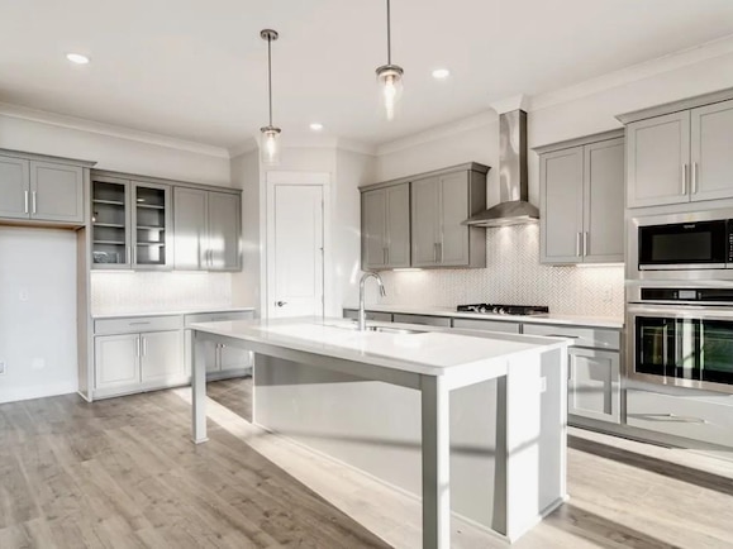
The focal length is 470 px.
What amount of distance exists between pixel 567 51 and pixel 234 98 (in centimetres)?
292

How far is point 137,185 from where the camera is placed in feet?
17.3

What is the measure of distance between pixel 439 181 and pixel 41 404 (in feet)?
14.9

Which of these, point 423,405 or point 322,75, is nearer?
point 423,405

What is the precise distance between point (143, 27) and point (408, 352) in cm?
285

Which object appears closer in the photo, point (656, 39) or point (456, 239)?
point (656, 39)

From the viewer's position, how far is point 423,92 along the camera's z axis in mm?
4391

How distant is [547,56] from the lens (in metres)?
3.66

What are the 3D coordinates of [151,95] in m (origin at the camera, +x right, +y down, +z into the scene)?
(-1.99, -1.65, 4.42)

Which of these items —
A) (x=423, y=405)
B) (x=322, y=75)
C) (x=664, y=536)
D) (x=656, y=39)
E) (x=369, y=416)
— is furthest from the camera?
(x=322, y=75)

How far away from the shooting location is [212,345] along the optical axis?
18.0ft

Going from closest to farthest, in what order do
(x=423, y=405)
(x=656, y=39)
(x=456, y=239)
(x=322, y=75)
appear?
(x=423, y=405), (x=656, y=39), (x=322, y=75), (x=456, y=239)

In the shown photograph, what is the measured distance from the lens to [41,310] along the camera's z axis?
489cm

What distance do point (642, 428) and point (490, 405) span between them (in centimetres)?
190

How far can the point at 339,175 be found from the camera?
5.86 metres

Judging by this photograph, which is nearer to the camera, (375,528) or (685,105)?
(375,528)

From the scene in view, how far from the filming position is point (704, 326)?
10.2 feet

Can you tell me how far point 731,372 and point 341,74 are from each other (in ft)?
11.8

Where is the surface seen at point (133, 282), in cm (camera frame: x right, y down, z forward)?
(-269, 10, 552)

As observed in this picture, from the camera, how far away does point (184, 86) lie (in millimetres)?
4224

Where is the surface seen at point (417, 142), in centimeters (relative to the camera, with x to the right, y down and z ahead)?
(61, -159, 569)

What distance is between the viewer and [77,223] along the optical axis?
4699mm

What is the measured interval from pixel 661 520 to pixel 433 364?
157cm
